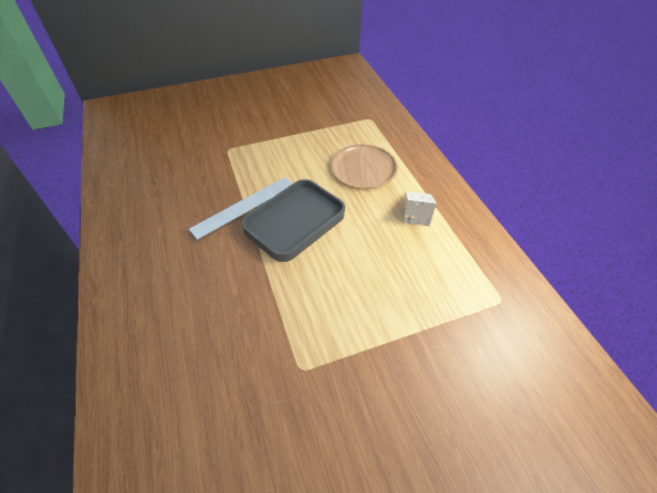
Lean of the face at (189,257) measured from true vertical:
90°
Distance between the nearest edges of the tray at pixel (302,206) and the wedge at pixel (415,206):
4 inches
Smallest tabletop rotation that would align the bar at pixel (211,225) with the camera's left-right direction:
40°
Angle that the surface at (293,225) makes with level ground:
0°
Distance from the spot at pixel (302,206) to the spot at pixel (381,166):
8 inches
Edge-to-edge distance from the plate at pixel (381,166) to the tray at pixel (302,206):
2 inches
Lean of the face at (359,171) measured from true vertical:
90°
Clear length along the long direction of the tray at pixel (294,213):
6 inches
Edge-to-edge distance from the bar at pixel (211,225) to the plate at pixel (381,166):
3 inches
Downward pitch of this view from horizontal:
51°
